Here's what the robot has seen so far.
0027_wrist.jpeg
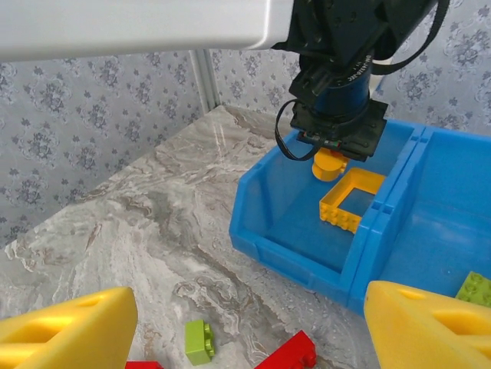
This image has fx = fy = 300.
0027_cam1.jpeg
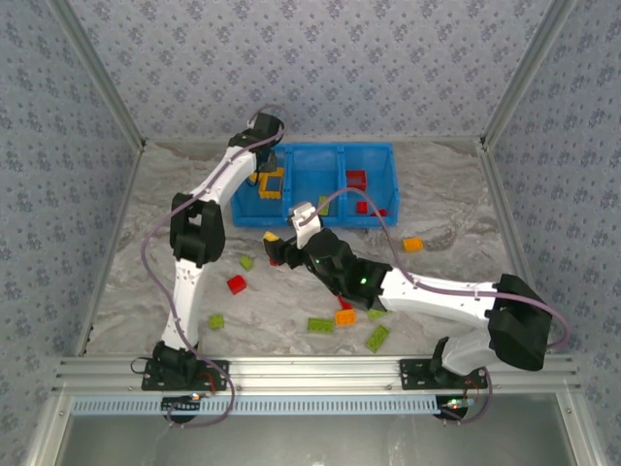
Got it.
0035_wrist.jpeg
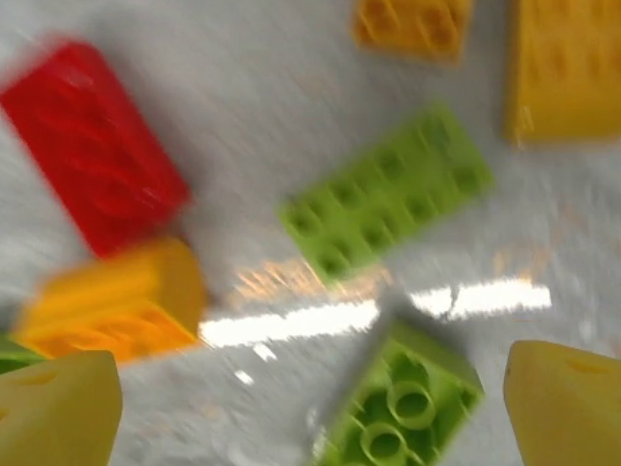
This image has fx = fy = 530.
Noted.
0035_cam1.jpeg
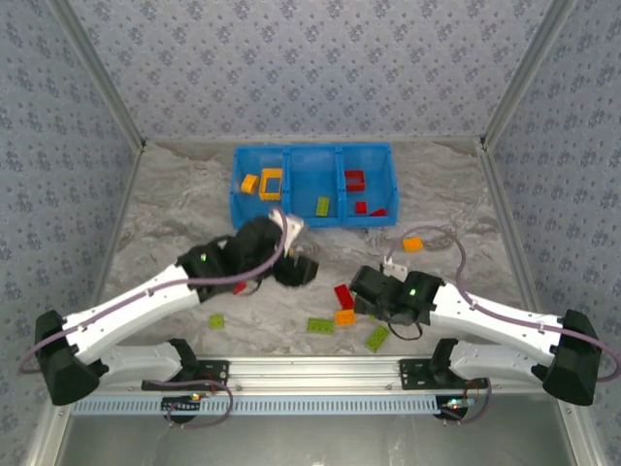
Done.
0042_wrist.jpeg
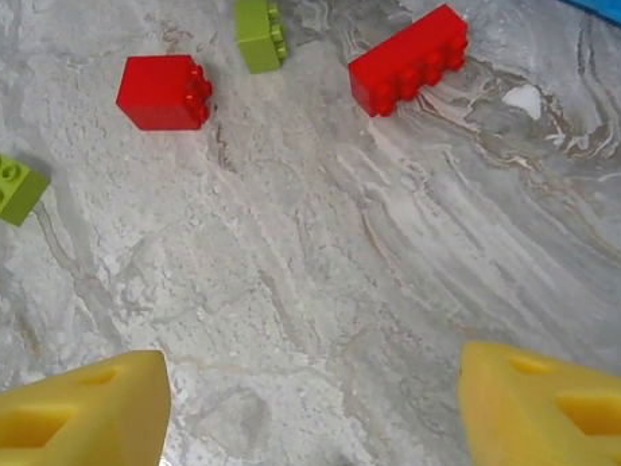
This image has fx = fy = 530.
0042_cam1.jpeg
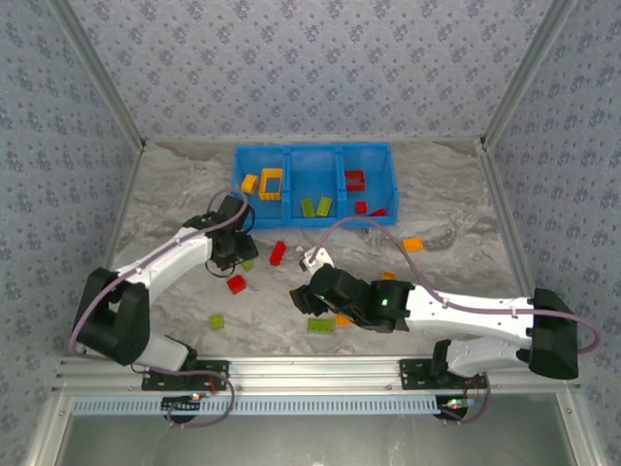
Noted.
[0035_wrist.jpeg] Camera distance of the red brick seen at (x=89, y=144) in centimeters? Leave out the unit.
16.2

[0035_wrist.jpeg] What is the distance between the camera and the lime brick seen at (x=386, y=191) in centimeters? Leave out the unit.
16.2

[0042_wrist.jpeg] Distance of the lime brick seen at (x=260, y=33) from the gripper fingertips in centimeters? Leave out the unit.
22.7

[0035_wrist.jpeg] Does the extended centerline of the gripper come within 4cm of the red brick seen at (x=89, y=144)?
No.

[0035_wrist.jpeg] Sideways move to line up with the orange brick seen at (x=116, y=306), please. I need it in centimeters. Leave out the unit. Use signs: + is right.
-5.7

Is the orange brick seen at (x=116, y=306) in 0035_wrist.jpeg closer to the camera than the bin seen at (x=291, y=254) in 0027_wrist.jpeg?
Yes.

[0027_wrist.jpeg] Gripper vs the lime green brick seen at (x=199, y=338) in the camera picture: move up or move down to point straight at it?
down

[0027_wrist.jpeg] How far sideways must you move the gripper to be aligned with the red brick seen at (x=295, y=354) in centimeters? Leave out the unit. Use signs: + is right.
+4.4

